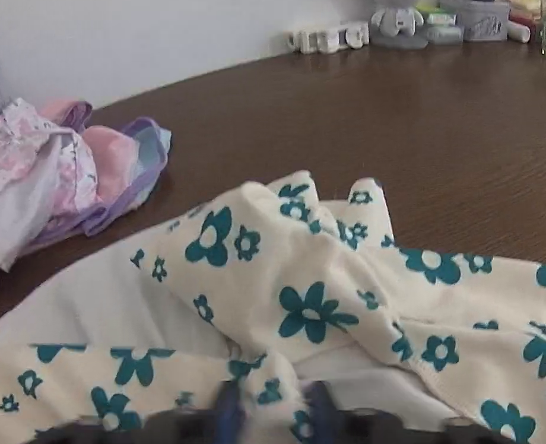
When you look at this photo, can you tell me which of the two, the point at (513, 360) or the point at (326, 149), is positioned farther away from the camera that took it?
the point at (326, 149)
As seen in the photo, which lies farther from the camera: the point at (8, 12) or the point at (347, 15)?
the point at (347, 15)
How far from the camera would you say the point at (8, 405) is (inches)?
approximately 5.9in
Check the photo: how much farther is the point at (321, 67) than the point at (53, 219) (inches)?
approximately 8.8in
